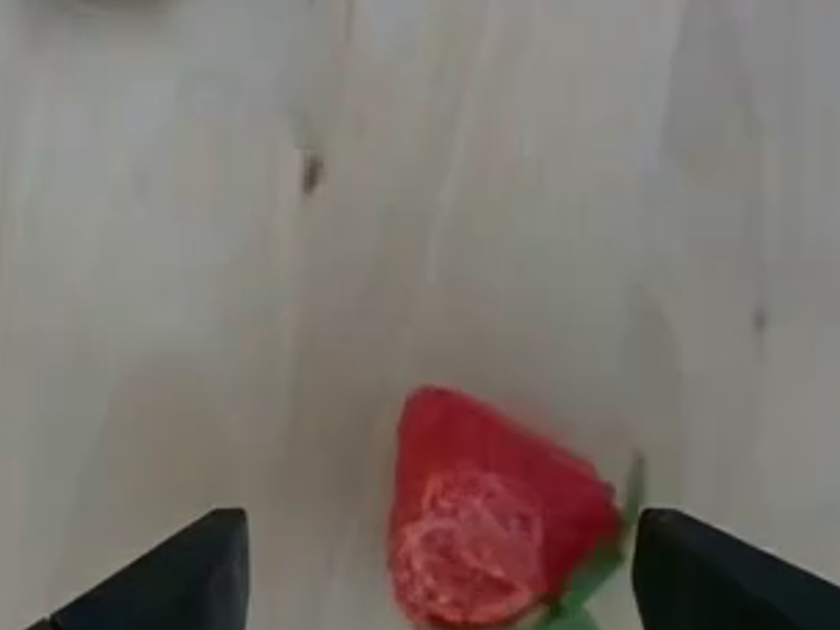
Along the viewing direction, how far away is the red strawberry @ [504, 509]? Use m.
0.111
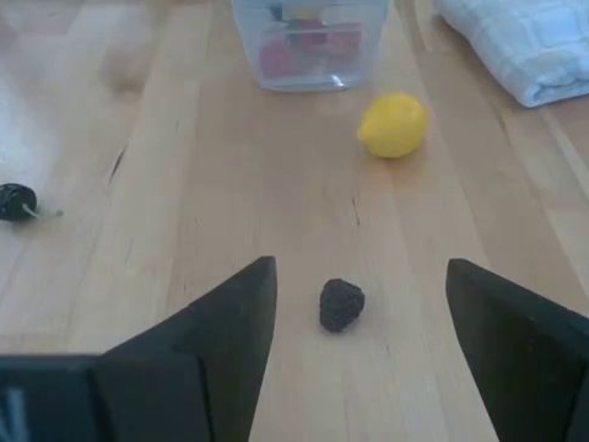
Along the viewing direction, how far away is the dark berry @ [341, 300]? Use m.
0.209
